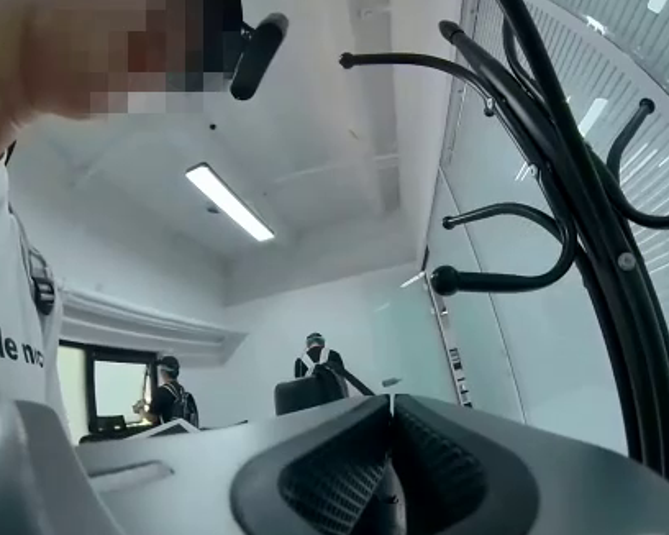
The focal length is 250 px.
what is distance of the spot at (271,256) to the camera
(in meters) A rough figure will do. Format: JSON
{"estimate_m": 4.5}
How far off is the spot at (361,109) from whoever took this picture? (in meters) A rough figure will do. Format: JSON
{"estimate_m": 2.5}
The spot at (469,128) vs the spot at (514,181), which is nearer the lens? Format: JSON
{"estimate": "spot at (514,181)"}
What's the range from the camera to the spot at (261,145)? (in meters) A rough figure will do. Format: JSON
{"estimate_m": 2.8}
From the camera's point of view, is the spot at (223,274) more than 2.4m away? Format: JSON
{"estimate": true}
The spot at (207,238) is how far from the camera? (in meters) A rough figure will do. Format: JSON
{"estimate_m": 4.1}
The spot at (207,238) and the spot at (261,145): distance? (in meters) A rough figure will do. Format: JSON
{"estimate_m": 2.1}
